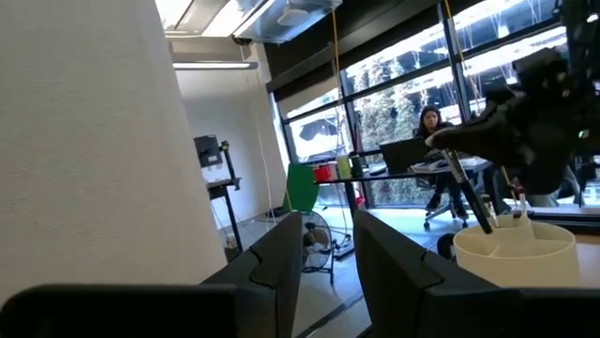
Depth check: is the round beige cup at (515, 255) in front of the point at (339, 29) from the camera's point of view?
Yes.
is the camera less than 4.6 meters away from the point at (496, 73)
Yes.
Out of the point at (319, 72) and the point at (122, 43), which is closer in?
The point at (122, 43).
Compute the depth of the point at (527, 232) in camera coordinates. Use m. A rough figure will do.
Around 0.4 meters.
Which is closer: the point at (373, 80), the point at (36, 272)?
The point at (36, 272).
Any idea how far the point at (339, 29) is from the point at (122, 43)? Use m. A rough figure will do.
Around 4.3 meters.
